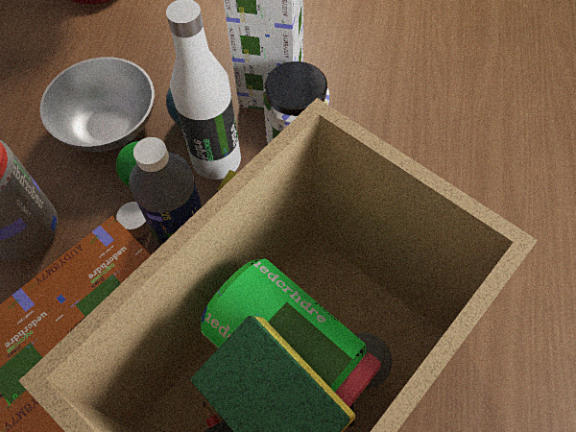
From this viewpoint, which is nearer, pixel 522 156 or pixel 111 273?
pixel 111 273

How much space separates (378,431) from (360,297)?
27.4 cm

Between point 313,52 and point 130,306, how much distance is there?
1.653ft

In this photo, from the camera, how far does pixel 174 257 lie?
0.416 m

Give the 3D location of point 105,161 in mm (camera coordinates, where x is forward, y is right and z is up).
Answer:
(717, -225, 67)

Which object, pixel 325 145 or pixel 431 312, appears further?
pixel 431 312

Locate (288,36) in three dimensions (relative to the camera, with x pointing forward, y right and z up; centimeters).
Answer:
(63.0, 0.1, 19.3)

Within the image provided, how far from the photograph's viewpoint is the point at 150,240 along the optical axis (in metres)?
0.664

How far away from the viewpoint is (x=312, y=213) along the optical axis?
1.996ft

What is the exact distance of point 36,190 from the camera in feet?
2.033

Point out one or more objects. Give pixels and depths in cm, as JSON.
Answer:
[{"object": "bottle", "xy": [162, 188], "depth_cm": 55.4}, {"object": "sponge", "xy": [270, 390], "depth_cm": 40.4}, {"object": "bowl", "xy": [98, 104], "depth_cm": 75.3}, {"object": "cap", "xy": [132, 219], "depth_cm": 65.3}]

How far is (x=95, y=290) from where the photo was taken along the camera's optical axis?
579 millimetres

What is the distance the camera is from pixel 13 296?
57.7cm

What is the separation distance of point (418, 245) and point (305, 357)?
0.485ft

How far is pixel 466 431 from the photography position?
561mm

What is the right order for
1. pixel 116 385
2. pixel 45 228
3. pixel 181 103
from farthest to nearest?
pixel 45 228
pixel 181 103
pixel 116 385

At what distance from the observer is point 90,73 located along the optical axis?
0.740m

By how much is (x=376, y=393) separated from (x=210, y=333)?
0.202 m
